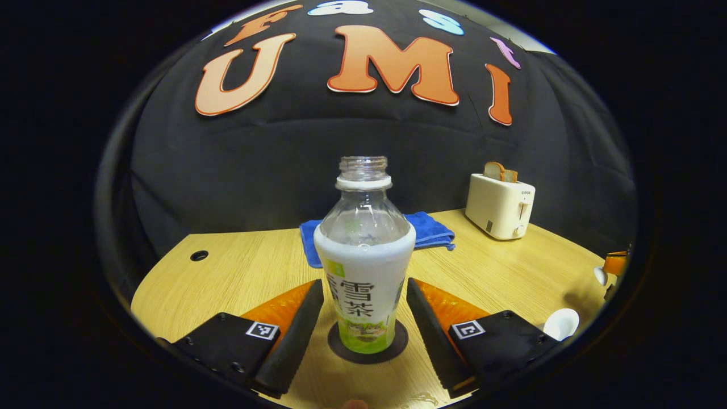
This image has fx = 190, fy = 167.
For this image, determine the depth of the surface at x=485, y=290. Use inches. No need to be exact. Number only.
8
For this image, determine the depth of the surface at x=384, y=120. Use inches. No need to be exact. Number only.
15
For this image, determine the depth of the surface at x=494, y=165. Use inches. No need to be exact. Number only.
16
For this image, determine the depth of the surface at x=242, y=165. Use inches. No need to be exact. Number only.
13
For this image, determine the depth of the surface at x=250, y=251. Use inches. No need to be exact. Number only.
13
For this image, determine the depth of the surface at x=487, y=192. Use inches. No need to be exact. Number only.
16
